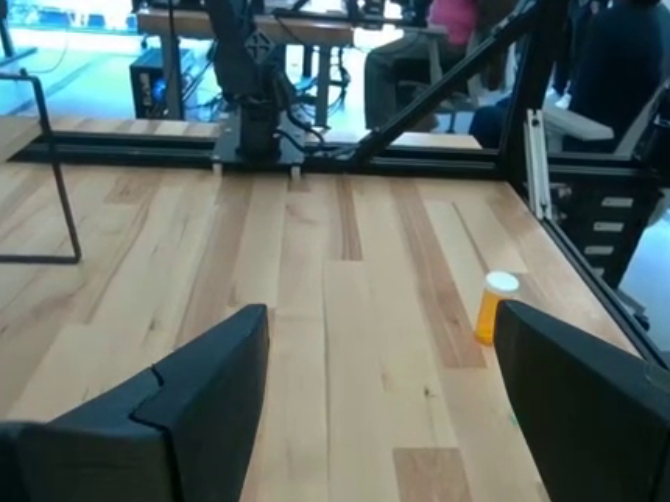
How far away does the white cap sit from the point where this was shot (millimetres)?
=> 417
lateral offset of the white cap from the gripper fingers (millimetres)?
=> 127 right
